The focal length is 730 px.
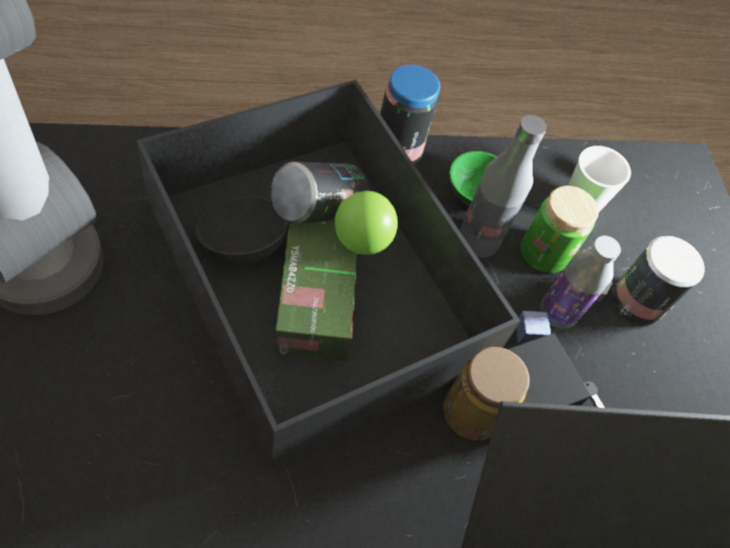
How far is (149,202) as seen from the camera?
968mm

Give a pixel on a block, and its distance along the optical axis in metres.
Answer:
[532,326], 0.914 metres

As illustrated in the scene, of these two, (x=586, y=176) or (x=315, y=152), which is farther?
(x=315, y=152)

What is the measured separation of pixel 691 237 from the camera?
1.069m

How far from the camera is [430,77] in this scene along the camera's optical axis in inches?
38.05

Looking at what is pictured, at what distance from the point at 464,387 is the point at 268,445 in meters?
0.219

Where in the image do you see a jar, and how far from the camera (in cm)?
(484, 392), 76.7 cm

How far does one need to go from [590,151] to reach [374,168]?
0.983ft

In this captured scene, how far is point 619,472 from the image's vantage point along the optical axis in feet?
2.386

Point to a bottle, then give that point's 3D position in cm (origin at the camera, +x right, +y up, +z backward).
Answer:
[580,283], at (25.8, -1.1, -86.8)

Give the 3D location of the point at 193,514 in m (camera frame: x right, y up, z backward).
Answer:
(-0.182, -0.256, -0.773)

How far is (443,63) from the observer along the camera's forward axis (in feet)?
8.097

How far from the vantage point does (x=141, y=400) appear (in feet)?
2.722

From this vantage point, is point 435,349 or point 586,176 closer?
point 435,349

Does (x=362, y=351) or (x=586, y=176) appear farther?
(x=586, y=176)

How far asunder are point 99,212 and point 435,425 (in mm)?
512

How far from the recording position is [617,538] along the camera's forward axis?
2.539ft

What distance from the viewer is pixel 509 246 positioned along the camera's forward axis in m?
1.016

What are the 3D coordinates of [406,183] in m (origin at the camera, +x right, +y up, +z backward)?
(0.054, 0.117, -0.936)

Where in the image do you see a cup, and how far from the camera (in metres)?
[602, 172], 1.032 metres

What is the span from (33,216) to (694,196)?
925 mm
